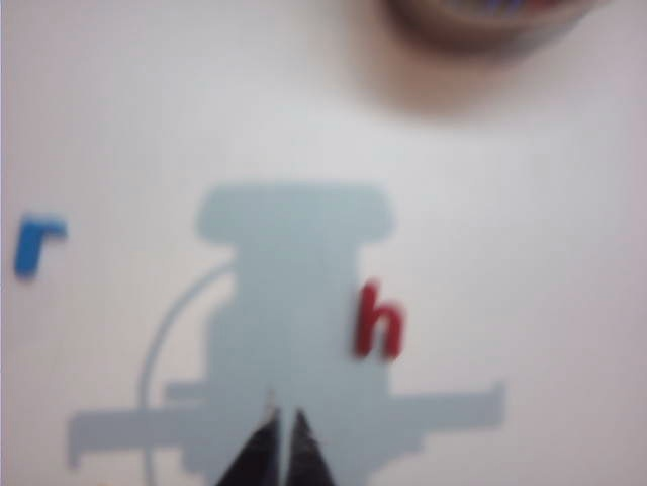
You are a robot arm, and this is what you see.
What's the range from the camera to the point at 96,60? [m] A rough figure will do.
0.20 m.
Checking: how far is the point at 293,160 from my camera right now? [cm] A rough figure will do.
21 cm.
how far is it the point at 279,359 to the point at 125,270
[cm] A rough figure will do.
8 cm.
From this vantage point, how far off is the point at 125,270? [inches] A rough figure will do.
8 in.
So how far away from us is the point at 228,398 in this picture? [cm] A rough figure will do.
20 cm.
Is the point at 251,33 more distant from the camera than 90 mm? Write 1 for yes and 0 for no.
1
